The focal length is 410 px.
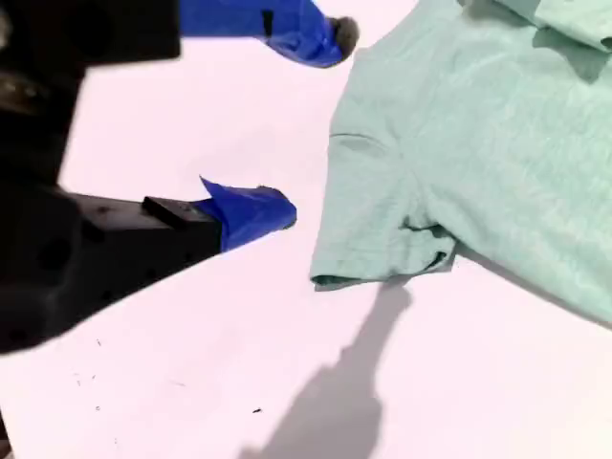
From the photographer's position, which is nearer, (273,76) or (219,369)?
(219,369)

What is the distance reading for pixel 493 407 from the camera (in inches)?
5.36

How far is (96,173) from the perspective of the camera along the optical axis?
1.158 feet

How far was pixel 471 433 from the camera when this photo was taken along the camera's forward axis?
0.136 meters

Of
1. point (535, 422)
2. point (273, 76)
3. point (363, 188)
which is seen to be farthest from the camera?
point (273, 76)

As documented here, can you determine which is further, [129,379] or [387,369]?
[129,379]

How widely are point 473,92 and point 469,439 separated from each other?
0.479 ft

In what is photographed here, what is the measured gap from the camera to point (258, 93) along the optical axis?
0.942 ft

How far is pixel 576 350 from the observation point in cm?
13.2

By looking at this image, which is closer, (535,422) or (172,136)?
(535,422)

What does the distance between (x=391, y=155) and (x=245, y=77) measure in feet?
0.551

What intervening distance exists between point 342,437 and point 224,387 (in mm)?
65

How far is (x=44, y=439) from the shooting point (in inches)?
9.44

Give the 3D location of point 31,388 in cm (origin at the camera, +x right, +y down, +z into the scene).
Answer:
(-18.4, 11.5, 26.4)

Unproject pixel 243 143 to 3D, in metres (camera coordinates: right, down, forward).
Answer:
(-0.055, -0.056, 0.269)

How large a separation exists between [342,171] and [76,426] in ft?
0.694

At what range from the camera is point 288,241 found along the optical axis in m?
0.212

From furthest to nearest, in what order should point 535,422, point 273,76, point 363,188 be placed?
point 273,76, point 363,188, point 535,422

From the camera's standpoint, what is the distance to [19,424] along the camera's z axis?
256 millimetres

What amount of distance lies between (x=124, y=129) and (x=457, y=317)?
33.0 centimetres

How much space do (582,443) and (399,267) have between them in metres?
0.080

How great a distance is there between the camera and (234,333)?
203 mm

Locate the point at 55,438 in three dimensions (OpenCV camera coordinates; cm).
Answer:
(-15.1, 13.3, 23.5)
